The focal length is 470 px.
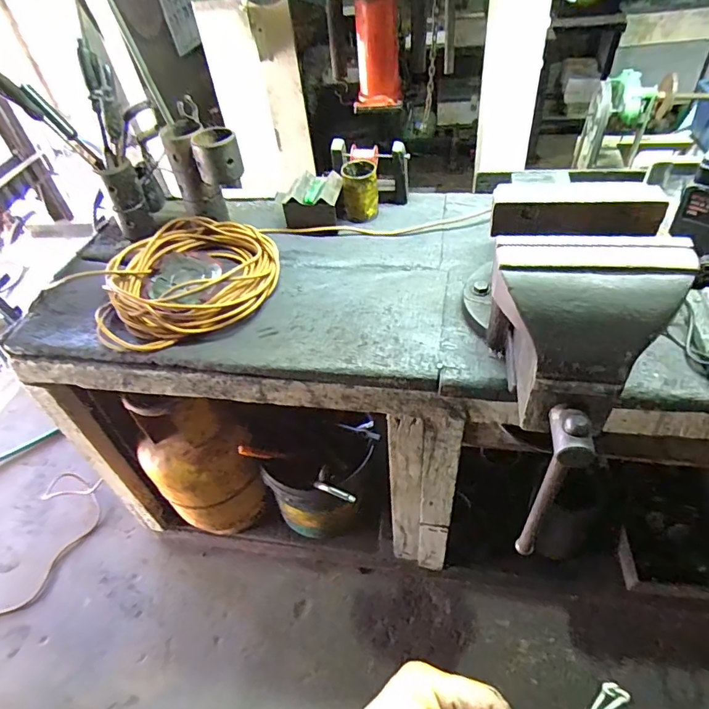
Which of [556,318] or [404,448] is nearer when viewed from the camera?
[556,318]

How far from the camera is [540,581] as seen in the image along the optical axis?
1.252 meters

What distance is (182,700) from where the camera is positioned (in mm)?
1200

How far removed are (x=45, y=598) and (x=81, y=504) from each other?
0.278 meters

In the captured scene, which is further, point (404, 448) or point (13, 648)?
point (13, 648)

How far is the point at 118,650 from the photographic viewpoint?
1273mm

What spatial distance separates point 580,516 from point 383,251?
2.842ft

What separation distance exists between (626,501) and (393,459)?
729mm

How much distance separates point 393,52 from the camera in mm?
1167

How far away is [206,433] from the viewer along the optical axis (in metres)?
1.099

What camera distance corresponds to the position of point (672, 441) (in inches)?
40.53

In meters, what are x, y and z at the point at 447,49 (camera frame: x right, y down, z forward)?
(0.267, -0.876, 1.362)

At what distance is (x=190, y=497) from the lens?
115.8 cm

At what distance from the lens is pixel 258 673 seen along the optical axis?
1253mm

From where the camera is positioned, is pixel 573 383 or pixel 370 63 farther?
pixel 370 63

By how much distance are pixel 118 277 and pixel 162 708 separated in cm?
106.1

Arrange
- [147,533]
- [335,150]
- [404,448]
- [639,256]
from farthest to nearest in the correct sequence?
[147,533]
[335,150]
[404,448]
[639,256]

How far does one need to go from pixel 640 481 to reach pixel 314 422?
0.871m

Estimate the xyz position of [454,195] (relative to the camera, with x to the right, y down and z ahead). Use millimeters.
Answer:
(244, -389, 1156)

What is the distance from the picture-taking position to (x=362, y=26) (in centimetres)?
114.3

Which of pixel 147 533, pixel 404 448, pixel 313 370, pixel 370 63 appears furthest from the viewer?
pixel 147 533

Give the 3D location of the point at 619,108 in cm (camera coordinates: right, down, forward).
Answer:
(63.2, -58.6, 113.1)

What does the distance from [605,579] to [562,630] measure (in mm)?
173
